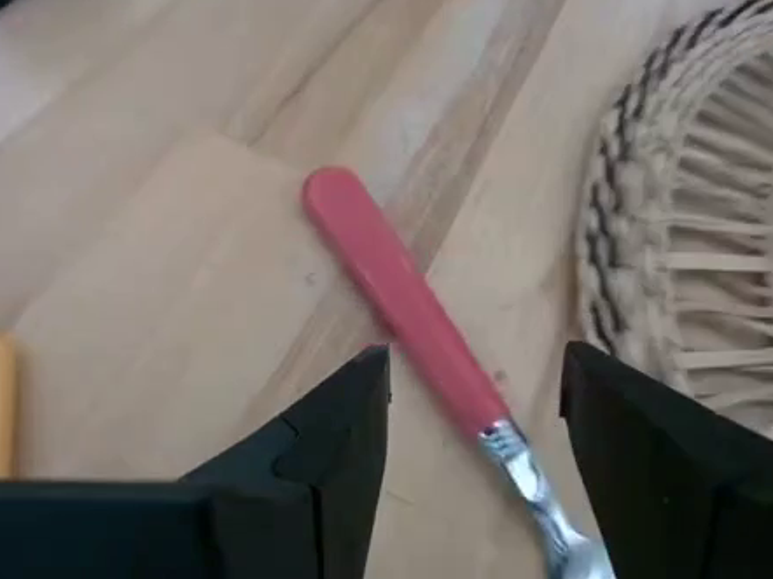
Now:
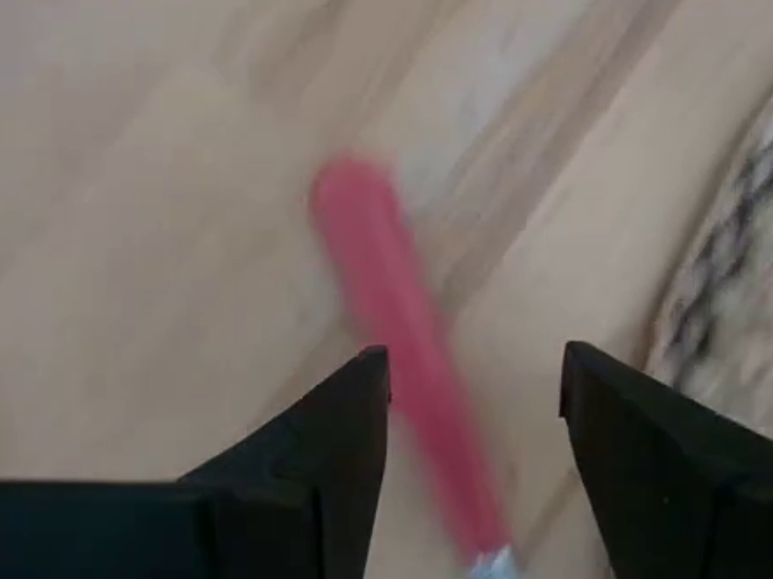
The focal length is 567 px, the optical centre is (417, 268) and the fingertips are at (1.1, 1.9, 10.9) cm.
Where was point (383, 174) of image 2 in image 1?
[357, 178]
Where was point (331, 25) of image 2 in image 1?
[300, 98]
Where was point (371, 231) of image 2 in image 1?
[355, 212]
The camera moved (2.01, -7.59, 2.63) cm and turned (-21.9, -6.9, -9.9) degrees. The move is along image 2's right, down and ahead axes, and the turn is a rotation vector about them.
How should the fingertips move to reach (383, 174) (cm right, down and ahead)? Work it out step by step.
Match in image 1: (357, 178)
Lens distortion: small
With the camera's turn undone = (357, 178) rotated by (21.9, 6.9, 9.9) degrees = (462, -74)
Shift in y = -74 - 174 = -248 px
Pixels from centre = -74 - 268 = -342 px
Depth = (focal length * move down - pixels from centre * move ahead) / shift = (567 * (-7.59) - (-342) * 2.63) / (-248) = (-4303.53 - (-899.46)) / (-248) = -3404.07 / (-248) = 13.7 cm
Right of the camera = (x - centre x) * depth / focal length = (383 - 417) * 13.7 / 567 = -0.8 cm
Down from the camera = (y - centre y) * depth / focal length = (174 - 268) * 13.7 / 567 = -2.3 cm
From the fingertips = (right, down, depth) - fingertips = (-0.8, -2.3, 13.7) - (1.1, 1.9, 10.9) = (-1.9, -4.2, 2.8) cm
Between the fingers? no
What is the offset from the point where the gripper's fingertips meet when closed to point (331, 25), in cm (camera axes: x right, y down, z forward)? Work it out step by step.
Match in image 1: (300, 98)
Lens distortion: small
With the camera's turn undone = (300, 98) rotated by (21.9, 6.9, 9.9) degrees = (411, -195)
Shift in y = -195 - 25 = -220 px
Pixels from centre = -195 - 268 = -463 px
Depth = (focal length * move down - pixels from centre * move ahead) / shift = (567 * (-7.59) - (-463) * 2.63) / (-220) = (-4303.53 - (-1217.69)) / (-220) = -3085.84 / (-220) = 14.0 cm
Right of the camera = (x - centre x) * depth / focal length = (331 - 417) * 14.0 / 567 = -2.1 cm
Down from the camera = (y - centre y) * depth / focal length = (25 - 268) * 14.0 / 567 = -6.0 cm
From the fingertips = (right, down, depth) - fingertips = (-2.1, -6.0, 14.0) - (1.1, 1.9, 10.9) = (-3.2, -7.9, 3.1) cm
Between the fingers? no
